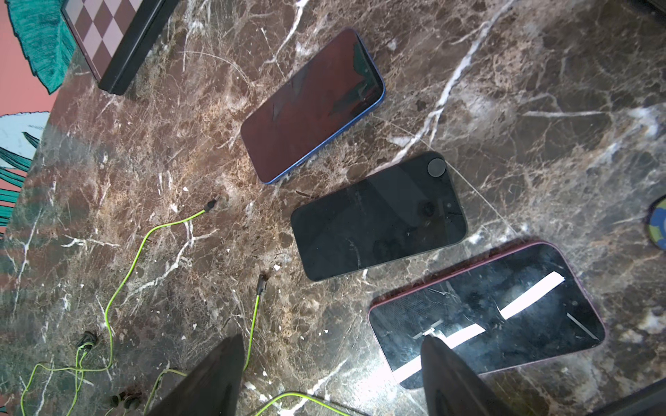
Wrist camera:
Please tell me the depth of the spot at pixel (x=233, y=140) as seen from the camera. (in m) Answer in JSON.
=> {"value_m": 0.267}
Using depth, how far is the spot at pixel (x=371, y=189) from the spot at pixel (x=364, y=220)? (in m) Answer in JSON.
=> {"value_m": 0.026}
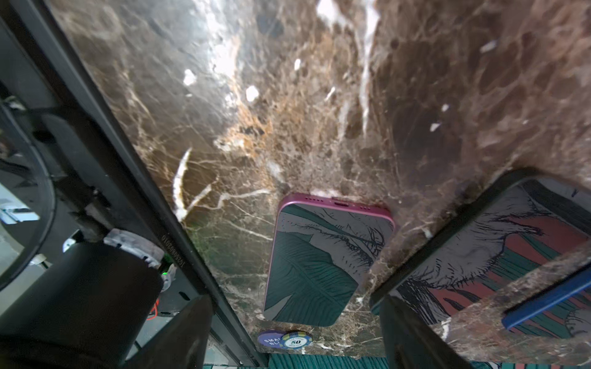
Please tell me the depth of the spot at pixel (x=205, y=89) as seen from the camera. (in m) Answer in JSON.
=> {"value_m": 0.090}
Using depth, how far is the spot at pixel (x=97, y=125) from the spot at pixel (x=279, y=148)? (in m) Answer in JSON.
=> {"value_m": 0.091}
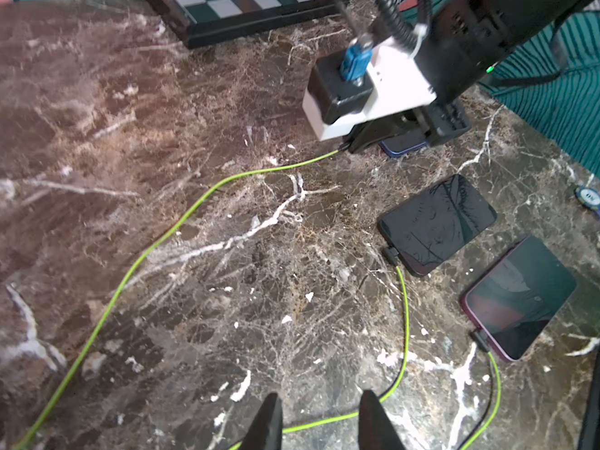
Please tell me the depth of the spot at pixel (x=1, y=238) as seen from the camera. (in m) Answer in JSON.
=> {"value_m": 0.246}
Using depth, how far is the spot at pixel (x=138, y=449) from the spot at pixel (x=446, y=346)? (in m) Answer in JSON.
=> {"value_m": 0.252}
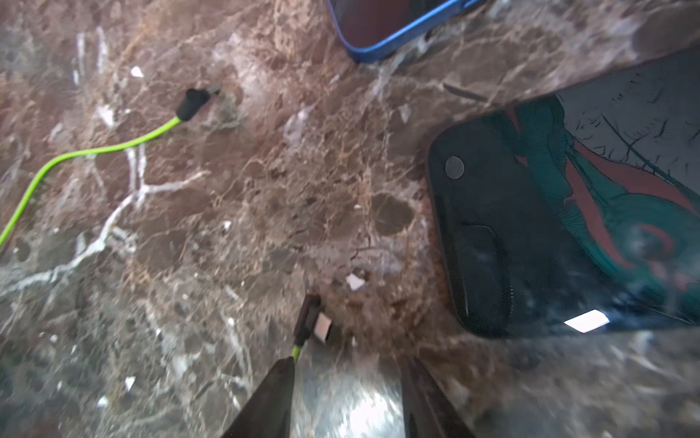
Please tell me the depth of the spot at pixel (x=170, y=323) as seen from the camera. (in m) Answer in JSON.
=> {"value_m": 0.134}
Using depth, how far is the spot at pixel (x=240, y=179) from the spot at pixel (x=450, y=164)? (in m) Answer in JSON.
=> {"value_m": 0.093}
